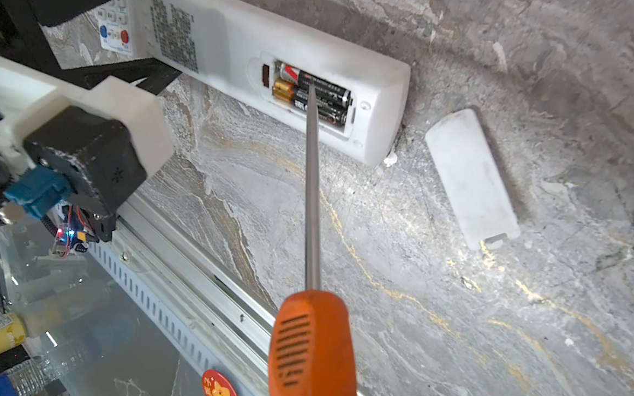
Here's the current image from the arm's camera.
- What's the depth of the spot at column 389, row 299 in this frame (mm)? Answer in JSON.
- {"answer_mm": 219}
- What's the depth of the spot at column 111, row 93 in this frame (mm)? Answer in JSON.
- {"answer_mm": 157}
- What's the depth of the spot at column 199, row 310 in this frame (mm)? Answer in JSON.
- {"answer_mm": 344}
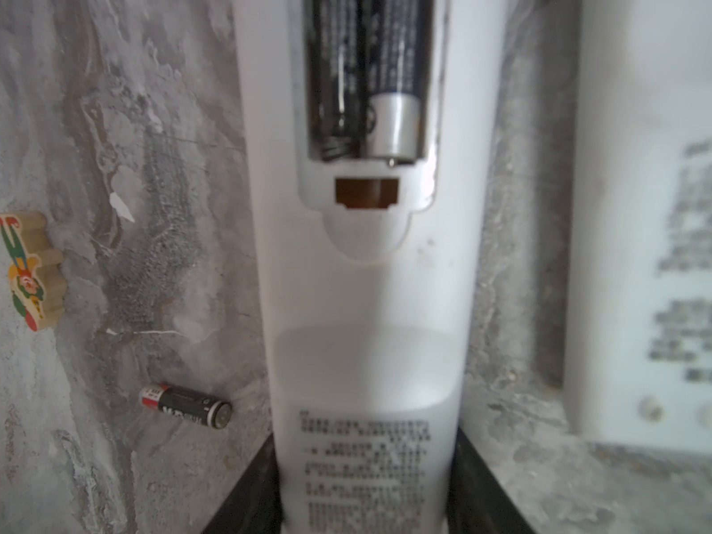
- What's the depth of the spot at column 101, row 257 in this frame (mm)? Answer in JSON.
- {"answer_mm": 131}
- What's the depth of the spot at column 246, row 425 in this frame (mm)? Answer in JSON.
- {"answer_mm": 128}
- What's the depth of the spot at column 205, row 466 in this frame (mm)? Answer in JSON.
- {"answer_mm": 149}
